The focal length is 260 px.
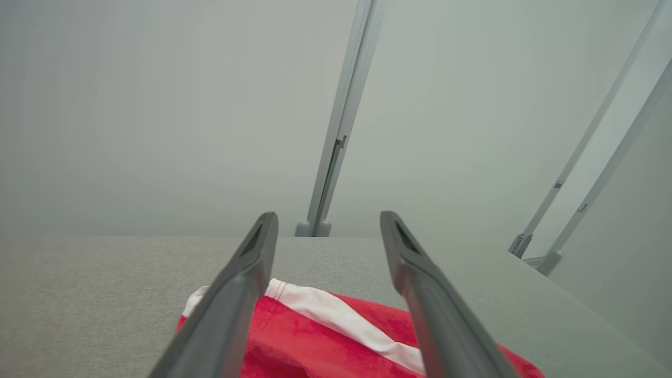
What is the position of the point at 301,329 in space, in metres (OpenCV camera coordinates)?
(-0.033, 0.143, 0.252)

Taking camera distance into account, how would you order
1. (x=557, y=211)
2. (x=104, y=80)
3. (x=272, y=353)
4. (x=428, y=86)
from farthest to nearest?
(x=557, y=211) > (x=428, y=86) > (x=104, y=80) > (x=272, y=353)

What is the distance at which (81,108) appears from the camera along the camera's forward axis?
45.8 centimetres

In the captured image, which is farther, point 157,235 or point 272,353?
point 157,235

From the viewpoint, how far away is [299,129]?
0.629 meters

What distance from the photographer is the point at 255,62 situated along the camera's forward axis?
531 millimetres

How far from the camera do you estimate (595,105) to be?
949 mm

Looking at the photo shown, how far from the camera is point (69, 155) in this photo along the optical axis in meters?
0.482

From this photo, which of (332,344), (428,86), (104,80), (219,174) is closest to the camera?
(332,344)

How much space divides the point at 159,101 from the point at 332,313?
510 millimetres

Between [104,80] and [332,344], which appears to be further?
[104,80]

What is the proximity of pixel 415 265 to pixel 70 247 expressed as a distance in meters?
0.438

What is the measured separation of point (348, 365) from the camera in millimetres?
233

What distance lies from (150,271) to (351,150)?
1.720 ft

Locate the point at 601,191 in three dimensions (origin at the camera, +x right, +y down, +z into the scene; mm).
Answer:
(1061, 31, 987)

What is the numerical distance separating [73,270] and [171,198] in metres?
0.326

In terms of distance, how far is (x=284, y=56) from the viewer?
0.546 m

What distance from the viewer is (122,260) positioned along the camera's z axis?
1.028 feet

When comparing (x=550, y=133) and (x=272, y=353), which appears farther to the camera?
(x=550, y=133)

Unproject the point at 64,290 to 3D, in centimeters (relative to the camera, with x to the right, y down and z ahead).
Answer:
(-27.7, 10.9, 25.2)

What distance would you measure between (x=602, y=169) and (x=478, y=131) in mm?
623

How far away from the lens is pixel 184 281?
0.980 feet

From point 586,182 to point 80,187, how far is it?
1628mm
